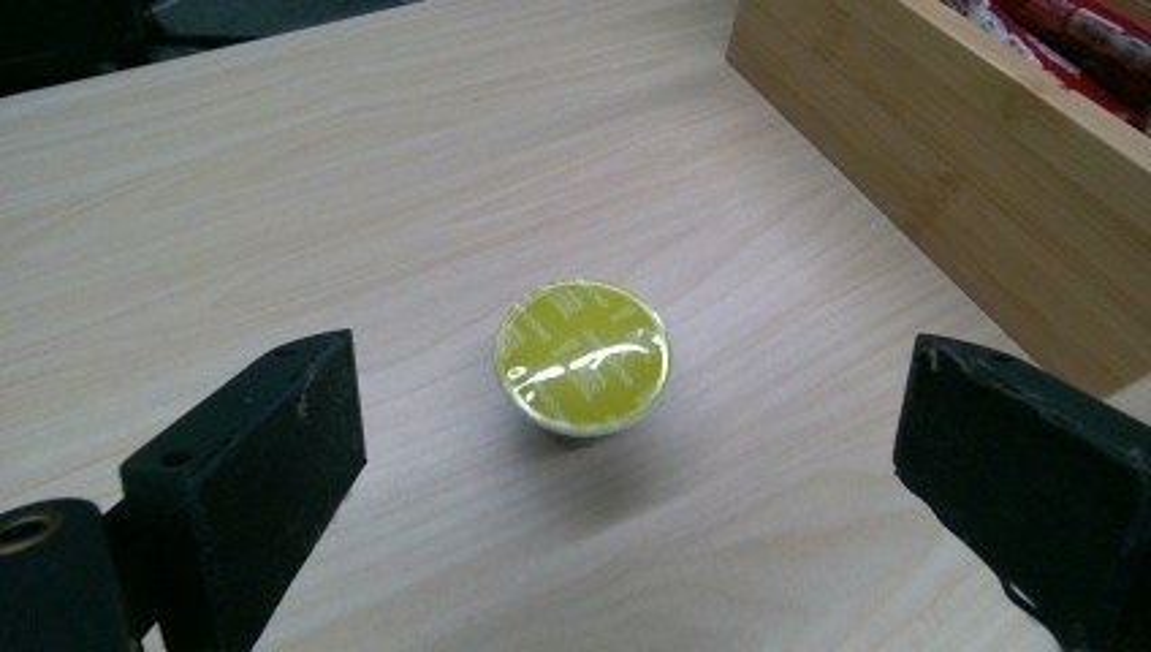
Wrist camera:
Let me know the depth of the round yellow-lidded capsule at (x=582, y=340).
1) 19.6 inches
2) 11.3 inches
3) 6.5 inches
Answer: 3
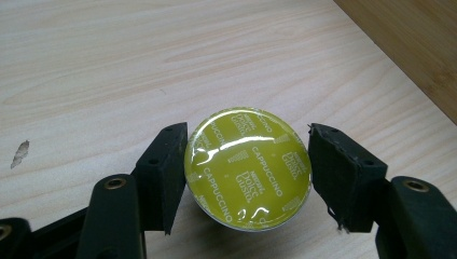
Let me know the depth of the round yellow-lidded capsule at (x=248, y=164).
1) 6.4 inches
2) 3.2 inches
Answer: 2
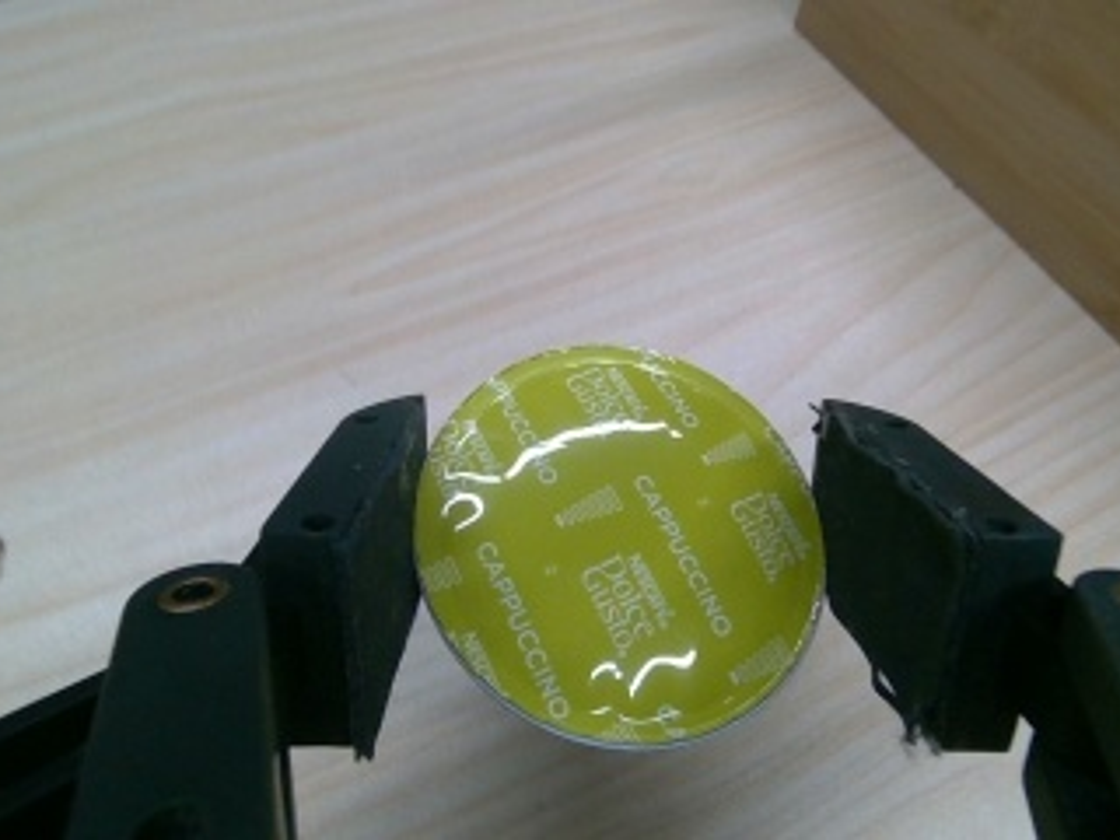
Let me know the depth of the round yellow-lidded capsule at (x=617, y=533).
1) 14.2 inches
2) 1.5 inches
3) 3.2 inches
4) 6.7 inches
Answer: 3
